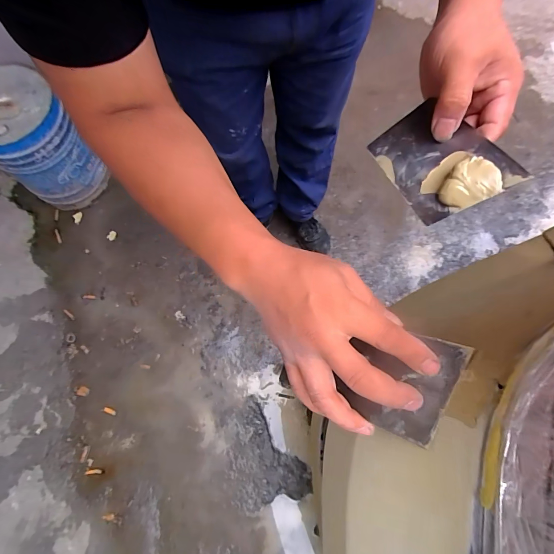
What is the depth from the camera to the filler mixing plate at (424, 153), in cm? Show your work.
Opposite edges: (434, 98), (505, 189)
Physical size across the view ~ 10.1 cm
Size in pixels = sqrt((505 - 434)**2 + (189 - 98)**2) = 115 px
Focal length ~ 320 px
Depth = focal length * physical size / size in pixels = 320 * 10.1 / 115 = 28.1 cm
